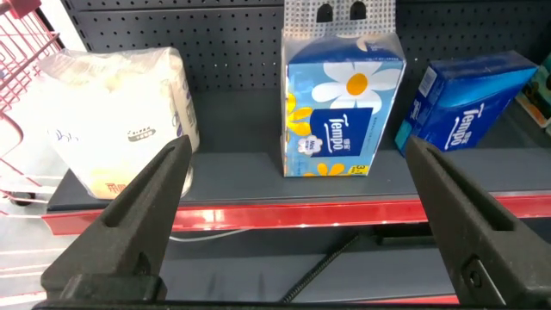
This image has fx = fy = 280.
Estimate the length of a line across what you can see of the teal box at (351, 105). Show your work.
True size ≈ 13.6 cm
Edge pixels: (282, 105), (392, 105)
Apparent size = 392 - 282 = 110 px
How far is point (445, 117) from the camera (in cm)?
40.8
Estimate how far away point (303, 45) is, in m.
0.319
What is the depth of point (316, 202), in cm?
42.1
